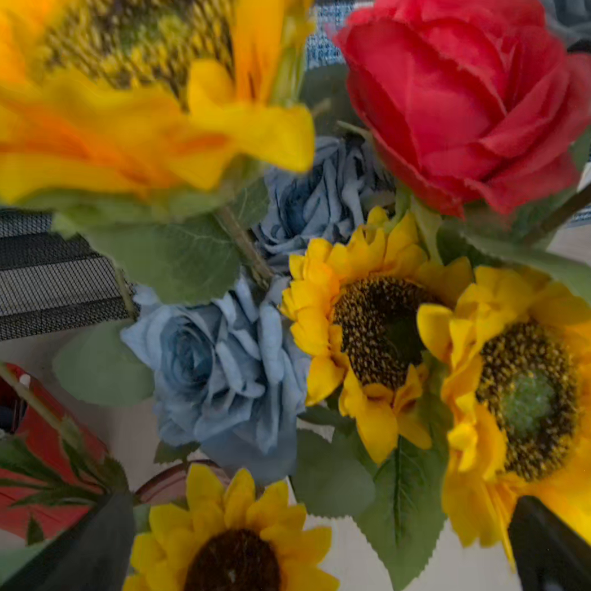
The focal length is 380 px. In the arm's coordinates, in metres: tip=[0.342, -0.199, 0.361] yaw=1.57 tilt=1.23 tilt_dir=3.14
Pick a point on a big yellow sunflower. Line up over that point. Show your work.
Big yellow sunflower: at (359, 289)
Where the gripper would land: (330, 566)
Gap right in the image ≈ 0.012 m
Gap up in the image ≈ 0.084 m
Image right, in the arm's axes = (cos(yaw), sin(yaw)) = (cos(1.57), sin(1.57)) = (0.001, 1.000)
Image up, in the arm's axes = (-sin(yaw), cos(yaw)) = (-1.000, 0.001)
Move = gap right × image right + gap up × image up = 0.012 × (0.001, 1.000) + 0.084 × (-1.000, 0.001) = (-0.084, 0.012) m
Goal = tip + move = (0.342, -0.199) + (-0.084, 0.012) = (0.258, -0.187) m
Length of the move = √((-0.084)² + 0.012²) = 0.085 m
Lined up already (within 0.02 m)? 0.085 ≥ 0.02, so no
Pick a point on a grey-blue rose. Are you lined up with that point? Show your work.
Grey-blue rose: at (223, 358)
Where the gripper would land: (330, 566)
Gap right in the image ≈ -0.037 m
Gap up in the image ≈ 0.046 m
Image right, in the arm's axes = (cos(yaw), sin(yaw)) = (cos(1.57), sin(1.57)) = (0.001, 1.000)
Image up, in the arm's axes = (-sin(yaw), cos(yaw)) = (-1.000, 0.001)
Move = gap right × image right + gap up × image up = -0.037 × (0.001, 1.000) + 0.046 × (-1.000, 0.001) = (-0.046, -0.037) m
Goal = tip + move = (0.342, -0.199) + (-0.046, -0.037) = (0.296, -0.236) m
Length of the move = √((-0.046)² + (-0.037)²) = 0.059 m
Lined up (within 0.02 m)? 0.059 ≥ 0.02, so no
